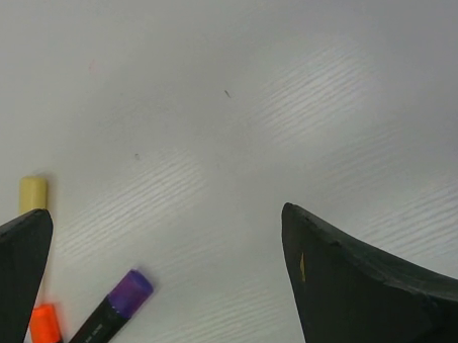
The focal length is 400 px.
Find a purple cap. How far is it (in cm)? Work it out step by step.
Location: (132, 290)
Edges: (116, 310), (144, 277)
Apparent size = √((144 - 116)² + (310 - 277)²) = 43 px
Real size ≈ 3.5 cm
Distance from the camera = focal length · real size / apparent size = 400 · 3.5 / 43 = 32.6 cm
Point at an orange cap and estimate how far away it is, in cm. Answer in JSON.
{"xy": [46, 329], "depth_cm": 35.1}
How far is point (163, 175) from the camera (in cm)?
33.4
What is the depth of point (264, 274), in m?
0.312
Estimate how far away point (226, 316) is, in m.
0.320
